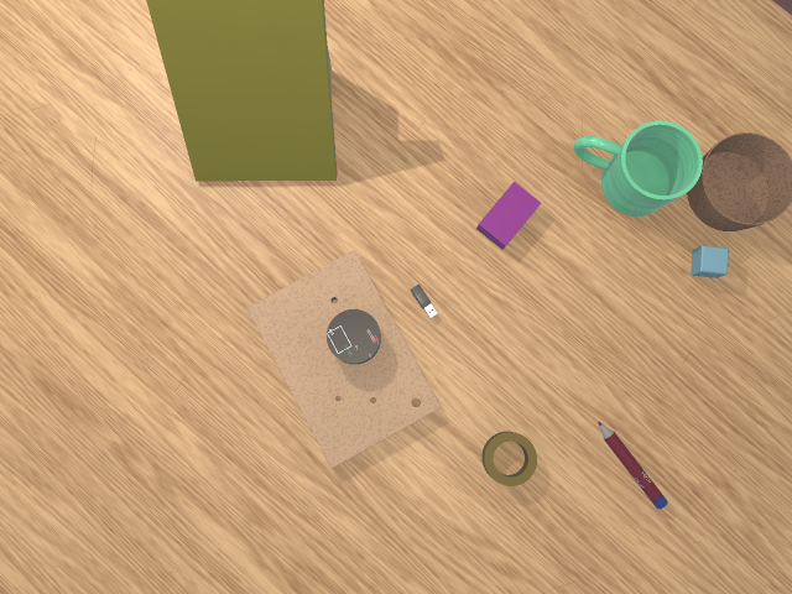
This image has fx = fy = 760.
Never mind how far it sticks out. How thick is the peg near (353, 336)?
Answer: 5 cm.
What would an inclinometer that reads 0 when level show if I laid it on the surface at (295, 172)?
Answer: 59°.
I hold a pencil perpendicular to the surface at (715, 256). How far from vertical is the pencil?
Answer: 0°.
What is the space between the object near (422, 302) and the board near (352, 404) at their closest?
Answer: 3 cm.
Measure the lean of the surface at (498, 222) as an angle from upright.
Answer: 90°.
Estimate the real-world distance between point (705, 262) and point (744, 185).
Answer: 10 cm.
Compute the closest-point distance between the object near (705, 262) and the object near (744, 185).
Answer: 2 cm.
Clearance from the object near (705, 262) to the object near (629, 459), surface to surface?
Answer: 17 cm.
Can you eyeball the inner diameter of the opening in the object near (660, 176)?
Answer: 7 cm.
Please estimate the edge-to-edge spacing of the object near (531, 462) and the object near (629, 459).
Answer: 7 cm.
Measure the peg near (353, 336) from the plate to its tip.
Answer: 3 cm.
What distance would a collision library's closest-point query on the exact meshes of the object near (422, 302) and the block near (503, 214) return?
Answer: 8 cm.
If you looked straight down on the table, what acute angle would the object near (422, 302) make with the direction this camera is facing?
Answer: 36°.
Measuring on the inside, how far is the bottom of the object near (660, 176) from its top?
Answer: 7 cm.
